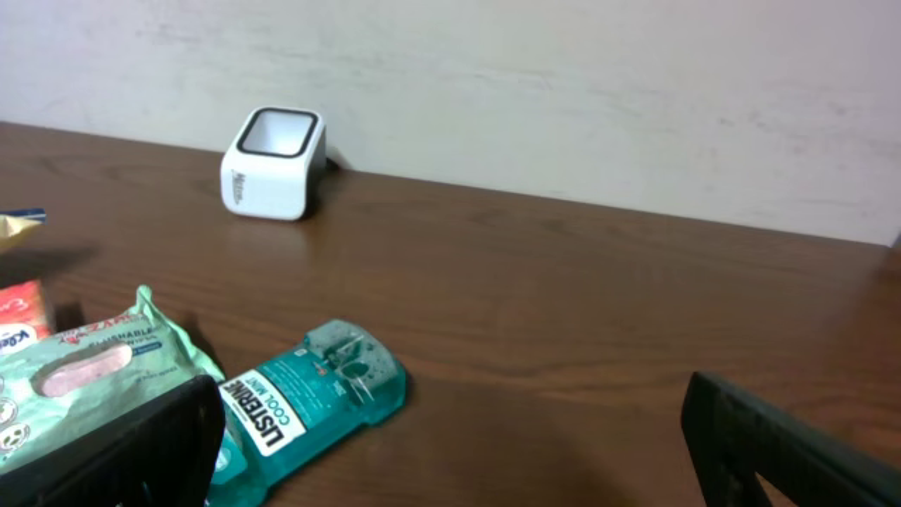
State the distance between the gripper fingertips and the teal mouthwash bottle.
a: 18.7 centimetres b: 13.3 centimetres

a

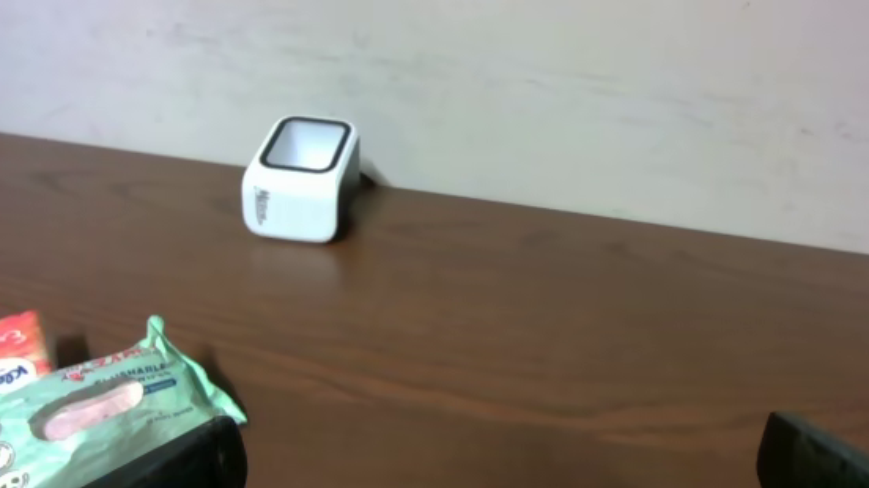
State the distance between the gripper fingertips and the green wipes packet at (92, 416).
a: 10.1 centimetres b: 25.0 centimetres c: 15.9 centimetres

b

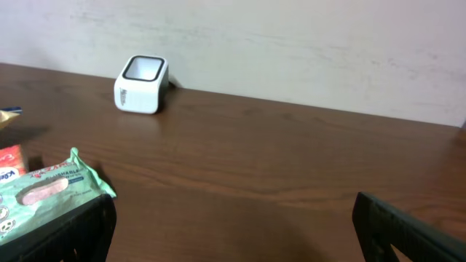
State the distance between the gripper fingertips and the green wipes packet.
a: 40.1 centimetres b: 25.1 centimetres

b

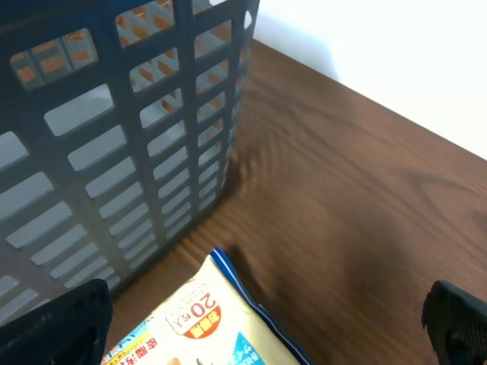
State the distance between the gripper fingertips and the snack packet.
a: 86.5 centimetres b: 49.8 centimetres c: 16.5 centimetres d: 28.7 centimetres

c

